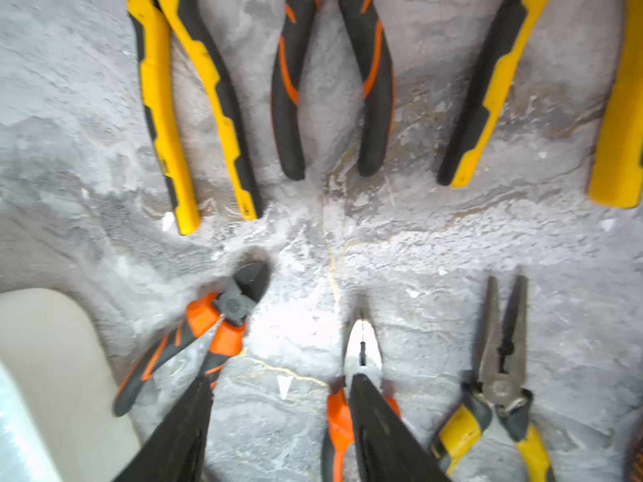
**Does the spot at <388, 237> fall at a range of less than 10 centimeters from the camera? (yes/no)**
no

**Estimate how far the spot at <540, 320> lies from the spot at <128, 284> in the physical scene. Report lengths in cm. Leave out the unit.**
25.8

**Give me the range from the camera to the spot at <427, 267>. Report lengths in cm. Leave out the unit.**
16.4

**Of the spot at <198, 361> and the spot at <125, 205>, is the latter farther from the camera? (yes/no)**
no

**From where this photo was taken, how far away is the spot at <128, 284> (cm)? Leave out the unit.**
17.5

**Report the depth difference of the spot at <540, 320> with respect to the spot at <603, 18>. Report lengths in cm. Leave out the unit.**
3.4

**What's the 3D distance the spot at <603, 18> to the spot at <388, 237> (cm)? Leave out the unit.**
12.5

